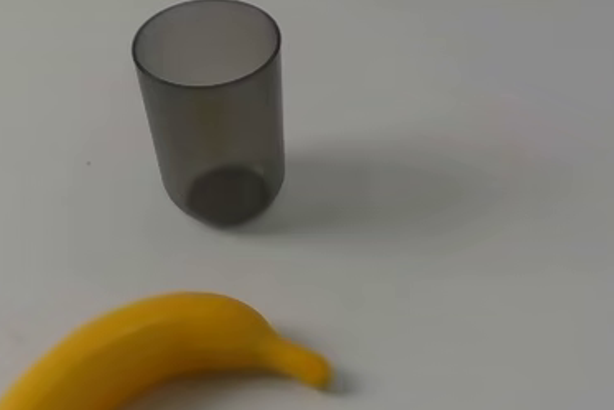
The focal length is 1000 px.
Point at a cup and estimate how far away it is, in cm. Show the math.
Pixel: (204, 53)
Opposite edges: (205, 0), (211, 224)
Size in the image = √((211 − 205)² + (224 − 0)²) = 224 px
Physical size ≈ 10.6 cm
Distance from the camera = focal length × physical size ÷ size in the image = 1000 × 10.6 ÷ 224 = 47.3 cm
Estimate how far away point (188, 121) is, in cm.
44.3
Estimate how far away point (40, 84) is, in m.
0.575
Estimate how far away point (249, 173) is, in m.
0.474
